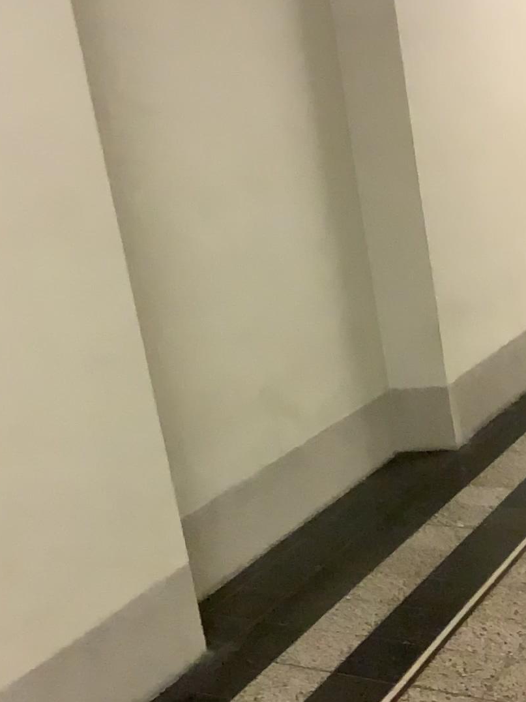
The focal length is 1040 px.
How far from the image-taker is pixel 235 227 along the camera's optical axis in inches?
148

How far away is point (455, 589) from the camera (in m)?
3.25

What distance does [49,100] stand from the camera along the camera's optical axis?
269 cm

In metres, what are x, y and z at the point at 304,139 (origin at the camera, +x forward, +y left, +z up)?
(4.16, -0.17, 0.85)

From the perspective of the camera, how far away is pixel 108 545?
2.83m

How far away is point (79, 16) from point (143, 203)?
59cm

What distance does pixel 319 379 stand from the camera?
421cm

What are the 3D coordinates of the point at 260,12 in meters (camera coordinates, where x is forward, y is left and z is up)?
(3.93, 0.01, 1.28)

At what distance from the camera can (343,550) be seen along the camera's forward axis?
146 inches

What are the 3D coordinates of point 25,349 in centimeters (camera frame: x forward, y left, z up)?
(260, 59, 0)

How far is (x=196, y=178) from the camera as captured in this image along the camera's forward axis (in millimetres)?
3581

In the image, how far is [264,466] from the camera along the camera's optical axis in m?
3.88

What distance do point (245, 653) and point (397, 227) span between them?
206 cm

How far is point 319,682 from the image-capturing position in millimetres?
2846

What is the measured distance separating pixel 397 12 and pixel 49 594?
2.78 m
